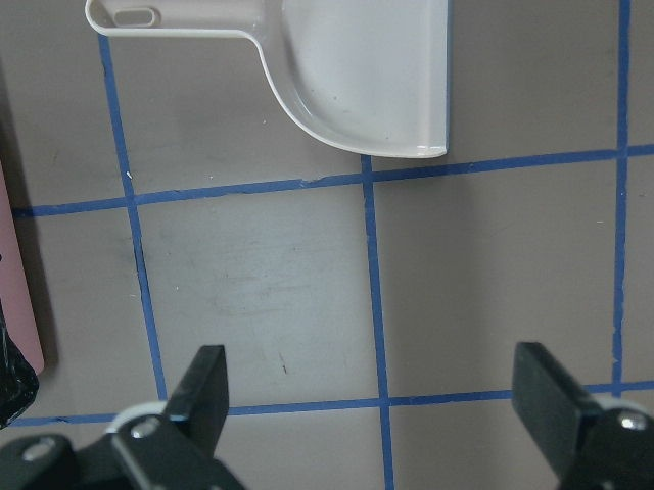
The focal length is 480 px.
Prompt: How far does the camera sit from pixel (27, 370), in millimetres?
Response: 442 millimetres

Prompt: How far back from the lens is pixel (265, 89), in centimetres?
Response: 45.4 centimetres

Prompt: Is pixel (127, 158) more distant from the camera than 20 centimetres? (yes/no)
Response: Yes

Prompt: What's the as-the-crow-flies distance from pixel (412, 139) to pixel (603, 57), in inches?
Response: 7.3 inches

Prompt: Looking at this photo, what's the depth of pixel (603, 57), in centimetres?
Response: 43.1 centimetres

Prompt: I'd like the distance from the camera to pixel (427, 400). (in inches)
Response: 19.7 inches

